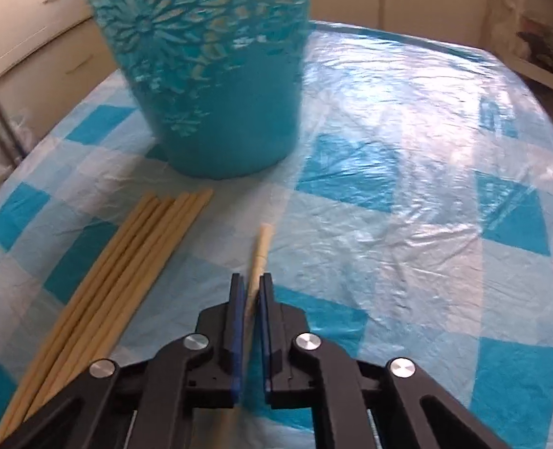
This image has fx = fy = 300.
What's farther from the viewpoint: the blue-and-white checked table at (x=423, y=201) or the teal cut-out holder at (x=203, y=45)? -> The blue-and-white checked table.
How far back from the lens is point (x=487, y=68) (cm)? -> I'd estimate 25 cm.
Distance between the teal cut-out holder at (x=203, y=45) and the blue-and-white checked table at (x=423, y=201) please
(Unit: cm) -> ~14 cm
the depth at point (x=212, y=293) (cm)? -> 13 cm.
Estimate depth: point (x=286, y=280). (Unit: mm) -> Somewhere near 133 mm.
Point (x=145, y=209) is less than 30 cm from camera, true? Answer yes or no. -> Yes.
